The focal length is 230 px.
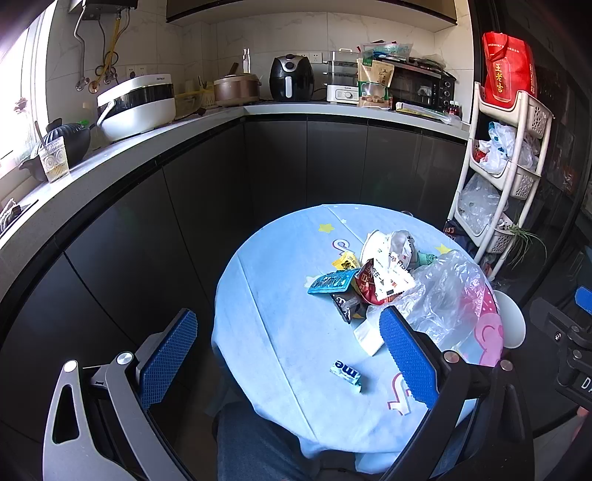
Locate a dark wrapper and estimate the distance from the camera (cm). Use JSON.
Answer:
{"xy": [346, 305], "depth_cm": 30.3}

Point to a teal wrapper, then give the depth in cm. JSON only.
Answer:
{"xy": [330, 282], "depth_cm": 34.4}

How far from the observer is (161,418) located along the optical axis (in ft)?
1.616

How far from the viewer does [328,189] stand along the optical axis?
3.983ft

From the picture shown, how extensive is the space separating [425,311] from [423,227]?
38.1 centimetres

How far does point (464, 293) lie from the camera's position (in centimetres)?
21.0

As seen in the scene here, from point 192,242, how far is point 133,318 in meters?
0.336

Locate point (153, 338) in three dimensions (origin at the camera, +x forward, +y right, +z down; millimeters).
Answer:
(78, -58, 38)

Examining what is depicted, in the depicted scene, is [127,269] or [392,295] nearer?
[392,295]

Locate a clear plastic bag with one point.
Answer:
(444, 296)

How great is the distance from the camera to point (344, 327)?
322mm

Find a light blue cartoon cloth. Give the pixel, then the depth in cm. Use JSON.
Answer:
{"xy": [273, 296], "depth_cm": 37.3}

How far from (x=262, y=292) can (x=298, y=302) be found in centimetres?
6.3

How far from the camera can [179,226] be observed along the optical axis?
613 millimetres

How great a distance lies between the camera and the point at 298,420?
215mm

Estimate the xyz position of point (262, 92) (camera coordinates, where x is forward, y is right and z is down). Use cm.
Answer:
(120.1, -18.1, -100.1)

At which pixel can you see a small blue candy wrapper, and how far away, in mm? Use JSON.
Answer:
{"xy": [346, 371], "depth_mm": 248}

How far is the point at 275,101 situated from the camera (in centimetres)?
104.7

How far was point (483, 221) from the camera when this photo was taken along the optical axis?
73.6cm

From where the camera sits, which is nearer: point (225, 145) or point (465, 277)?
point (465, 277)

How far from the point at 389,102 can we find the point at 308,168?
2.019 ft

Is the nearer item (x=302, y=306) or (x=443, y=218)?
(x=302, y=306)
